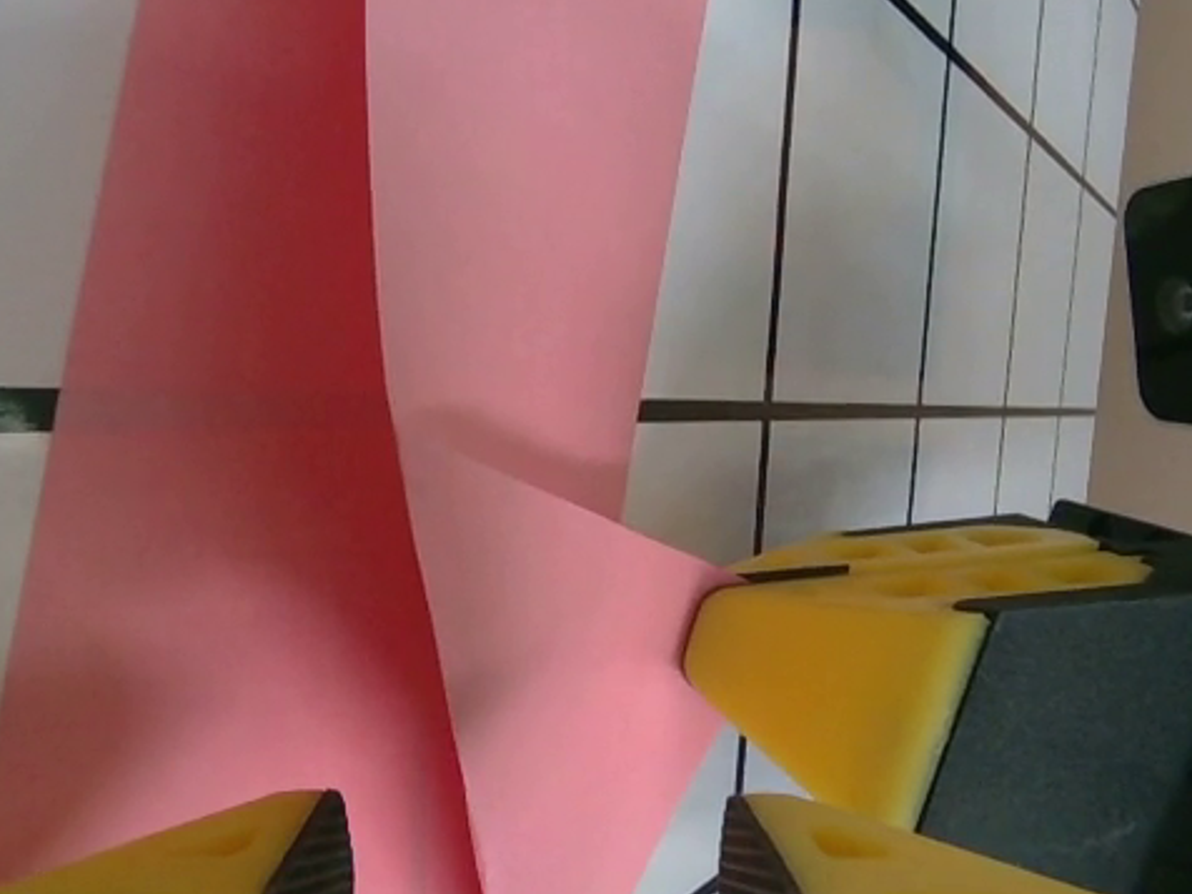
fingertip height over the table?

3.6 centimetres.

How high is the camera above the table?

9.0 centimetres.

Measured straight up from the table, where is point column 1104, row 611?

7.1 centimetres.

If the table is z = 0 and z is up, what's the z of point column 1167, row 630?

7.8 centimetres.

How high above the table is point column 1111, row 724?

7.3 centimetres.

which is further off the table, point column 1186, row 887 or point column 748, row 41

Point column 1186, row 887.

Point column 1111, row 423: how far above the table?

0.0 centimetres.

